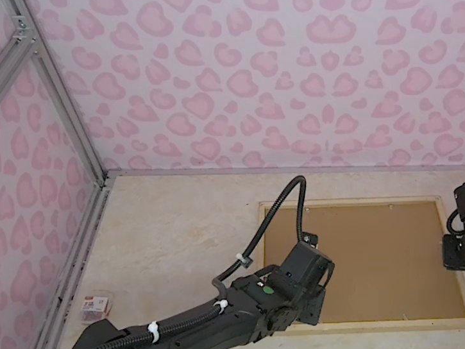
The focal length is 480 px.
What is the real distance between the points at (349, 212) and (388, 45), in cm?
37.6
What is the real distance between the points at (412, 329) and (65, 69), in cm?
91.1
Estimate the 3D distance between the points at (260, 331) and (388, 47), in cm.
67.8
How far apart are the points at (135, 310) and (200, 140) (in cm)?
44.2
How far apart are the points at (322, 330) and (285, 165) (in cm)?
47.9
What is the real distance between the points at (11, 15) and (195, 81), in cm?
35.9
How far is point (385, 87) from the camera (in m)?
1.082
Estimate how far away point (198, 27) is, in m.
0.973
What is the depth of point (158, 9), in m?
0.946
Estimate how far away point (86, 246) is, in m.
1.112
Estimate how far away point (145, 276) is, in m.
1.043
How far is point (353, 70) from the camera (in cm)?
105.4
